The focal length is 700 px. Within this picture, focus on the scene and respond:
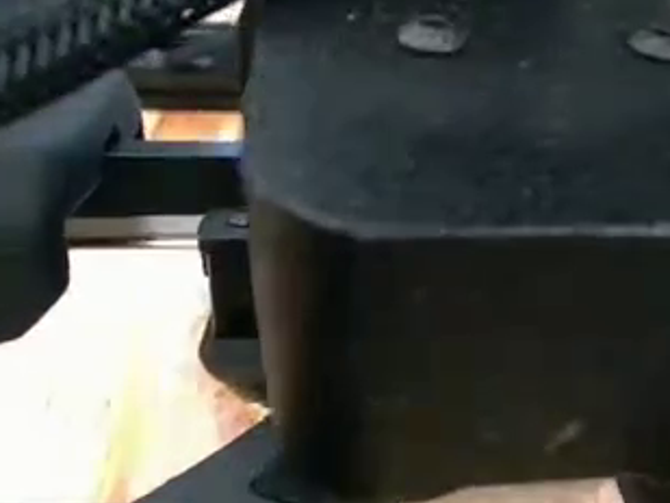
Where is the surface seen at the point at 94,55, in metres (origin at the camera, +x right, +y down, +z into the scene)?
(-0.021, -0.017, 0.065)

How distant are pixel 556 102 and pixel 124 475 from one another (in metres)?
0.21

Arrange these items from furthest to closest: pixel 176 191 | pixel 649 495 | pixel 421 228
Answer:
pixel 176 191
pixel 649 495
pixel 421 228

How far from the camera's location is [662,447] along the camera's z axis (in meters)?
0.06

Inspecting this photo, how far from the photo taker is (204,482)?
6.5cm

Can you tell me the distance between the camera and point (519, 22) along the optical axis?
0.06m

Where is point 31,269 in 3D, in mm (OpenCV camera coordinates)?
(-39, 2, 99)

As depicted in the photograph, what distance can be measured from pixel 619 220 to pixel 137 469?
0.717ft

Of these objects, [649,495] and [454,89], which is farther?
[649,495]

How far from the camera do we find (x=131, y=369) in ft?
0.87

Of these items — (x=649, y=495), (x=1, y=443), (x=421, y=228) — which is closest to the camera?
(x=421, y=228)

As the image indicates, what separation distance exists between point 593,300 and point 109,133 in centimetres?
8.6

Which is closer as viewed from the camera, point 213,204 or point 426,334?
point 426,334

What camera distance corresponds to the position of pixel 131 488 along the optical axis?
23.0cm

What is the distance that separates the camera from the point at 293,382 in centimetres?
5.9

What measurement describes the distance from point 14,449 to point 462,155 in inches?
9.16

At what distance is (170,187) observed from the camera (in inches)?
4.84

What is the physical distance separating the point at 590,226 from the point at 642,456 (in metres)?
0.03

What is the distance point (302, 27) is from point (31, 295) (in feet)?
0.19

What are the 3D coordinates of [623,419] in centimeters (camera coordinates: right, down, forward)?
(2.5, 1.5, 5.8)

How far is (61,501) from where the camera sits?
0.746 ft

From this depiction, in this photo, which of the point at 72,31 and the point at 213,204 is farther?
the point at 213,204

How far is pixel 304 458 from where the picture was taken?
0.07 m
